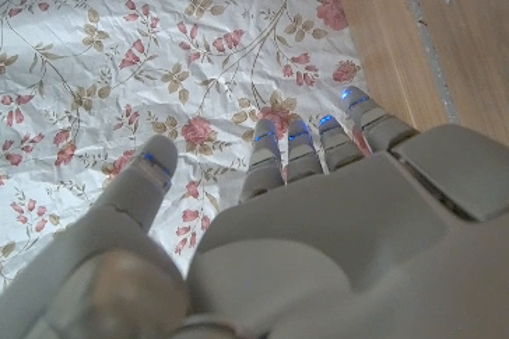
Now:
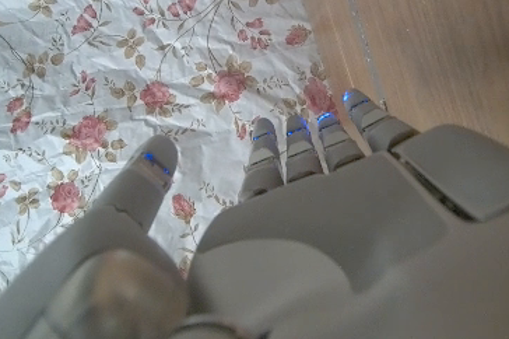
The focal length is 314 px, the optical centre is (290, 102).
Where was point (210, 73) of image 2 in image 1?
[253, 110]
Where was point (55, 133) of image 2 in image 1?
[96, 167]
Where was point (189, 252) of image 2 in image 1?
hidden
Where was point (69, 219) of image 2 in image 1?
hidden
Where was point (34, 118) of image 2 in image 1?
[77, 151]
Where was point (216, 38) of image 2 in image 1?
[260, 73]
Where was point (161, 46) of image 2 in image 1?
[205, 81]
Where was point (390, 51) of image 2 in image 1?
[486, 94]
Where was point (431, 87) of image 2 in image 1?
out of view
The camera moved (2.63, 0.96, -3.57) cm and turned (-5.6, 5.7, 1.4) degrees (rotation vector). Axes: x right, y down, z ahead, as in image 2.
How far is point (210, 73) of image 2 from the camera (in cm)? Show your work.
In image 1: (253, 110)
Lens distortion: small
Without the rotation = (253, 110) rotated by (5.6, -5.7, -1.4) degrees = (221, 80)
Disparity in x = 221 − 210 = 11 px
Pixels from centre = 221 − 290 = -69 px
Depth = (focal length × move right − pixels from centre × move ahead) ÷ disparity = (314 × 2.63 − (-69) × (-3.57)) ÷ 11 = (825.82 − 246.33) ÷ 11 = 579.49 ÷ 11 = 52.7 cm
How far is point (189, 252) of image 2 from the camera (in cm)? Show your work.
In image 1: hidden, so can't triangulate
Depth by eye ≈ 50.3 cm
